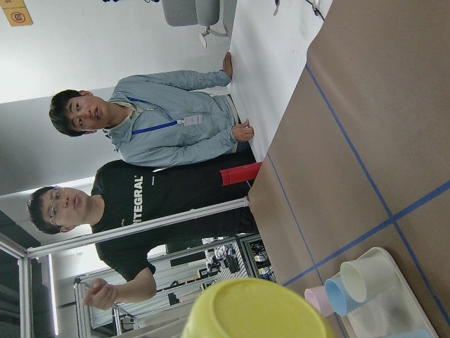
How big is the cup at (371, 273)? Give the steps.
Actual size ≈ 9.7 cm
Opposite edges: (345, 286), (390, 264)
Apparent size = √((390 - 345)² + (286 - 264)²) = 50 px
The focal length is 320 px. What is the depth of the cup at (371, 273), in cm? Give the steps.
Distance from the camera = focal length · actual size / apparent size = 320 · 9.7 / 50 = 62.1 cm
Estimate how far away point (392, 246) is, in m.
0.613
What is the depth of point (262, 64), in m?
1.251
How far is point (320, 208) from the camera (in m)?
0.849
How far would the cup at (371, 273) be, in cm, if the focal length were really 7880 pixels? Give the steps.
Distance from the camera = focal length · actual size / apparent size = 7880 · 9.7 / 50 = 1528.7 cm
